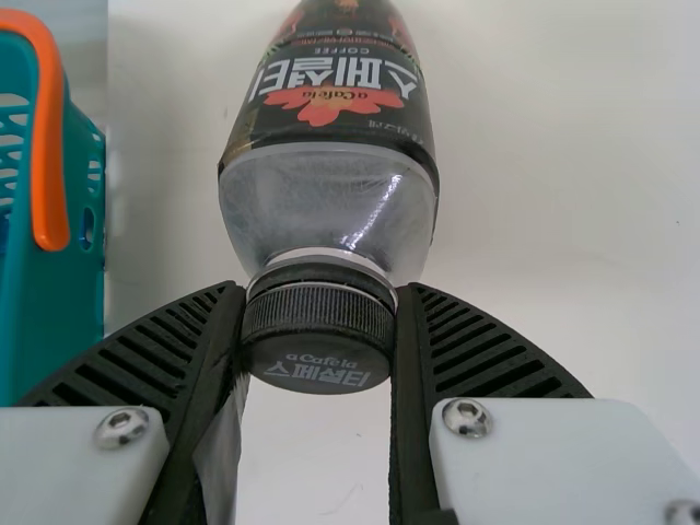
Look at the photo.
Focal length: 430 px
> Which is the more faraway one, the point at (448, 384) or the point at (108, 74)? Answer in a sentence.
That's the point at (108, 74).
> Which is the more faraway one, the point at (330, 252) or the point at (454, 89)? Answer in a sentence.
That's the point at (454, 89).
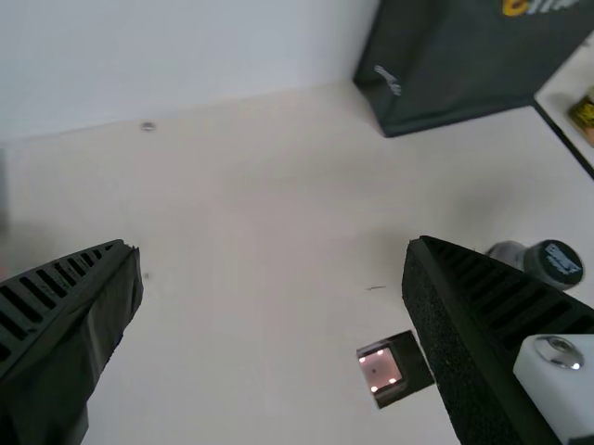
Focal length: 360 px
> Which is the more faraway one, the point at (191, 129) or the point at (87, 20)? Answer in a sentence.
That's the point at (191, 129).
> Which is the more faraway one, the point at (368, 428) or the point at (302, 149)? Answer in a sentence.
That's the point at (302, 149).
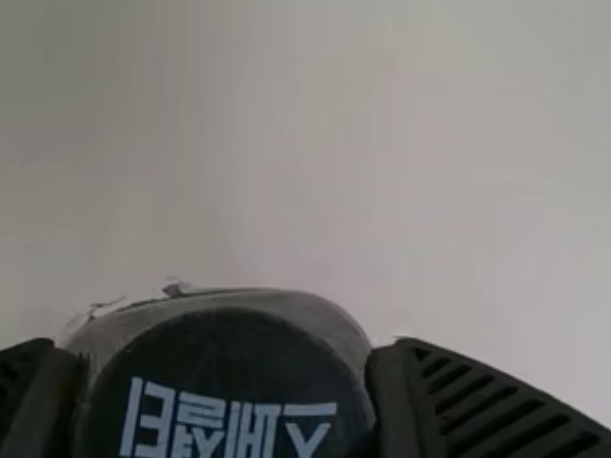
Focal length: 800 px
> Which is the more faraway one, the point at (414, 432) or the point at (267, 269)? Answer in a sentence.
That's the point at (267, 269).
